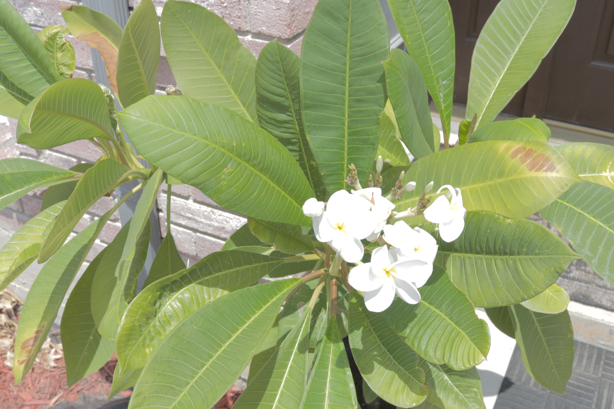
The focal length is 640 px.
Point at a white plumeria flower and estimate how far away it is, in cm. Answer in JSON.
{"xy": [389, 278], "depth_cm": 58.7}
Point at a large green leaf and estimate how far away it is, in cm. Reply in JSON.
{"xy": [220, 157], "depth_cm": 61.1}
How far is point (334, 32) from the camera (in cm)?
67.2
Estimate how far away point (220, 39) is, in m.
0.750
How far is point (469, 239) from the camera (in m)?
0.677
